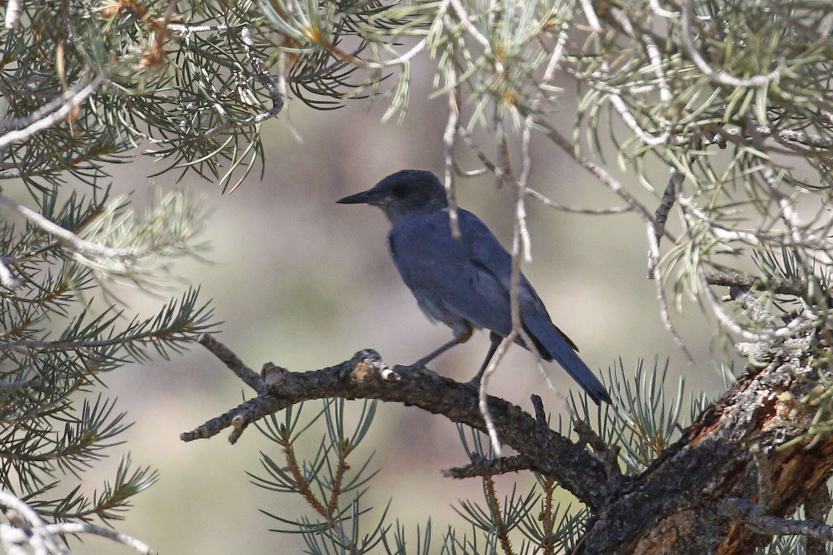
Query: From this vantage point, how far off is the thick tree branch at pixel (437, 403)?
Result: 883 mm
